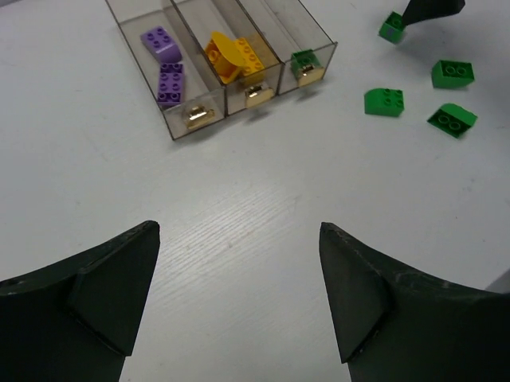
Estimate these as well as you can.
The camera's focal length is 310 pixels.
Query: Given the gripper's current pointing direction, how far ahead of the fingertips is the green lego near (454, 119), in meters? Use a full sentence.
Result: The approach-axis offset between the TCP and the green lego near (454, 119) is 0.259 m.
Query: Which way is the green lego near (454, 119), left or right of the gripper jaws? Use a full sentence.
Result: With respect to the fingers, the green lego near (454, 119) is located on the right.
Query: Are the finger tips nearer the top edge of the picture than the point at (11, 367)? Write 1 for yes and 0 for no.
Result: 1.
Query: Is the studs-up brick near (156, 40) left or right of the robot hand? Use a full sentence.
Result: Relative to the end effector, the studs-up brick near (156, 40) falls on the left.
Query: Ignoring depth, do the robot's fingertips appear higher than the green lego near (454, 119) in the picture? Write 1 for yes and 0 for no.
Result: 0.
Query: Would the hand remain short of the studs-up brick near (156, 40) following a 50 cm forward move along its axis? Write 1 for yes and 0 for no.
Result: 0
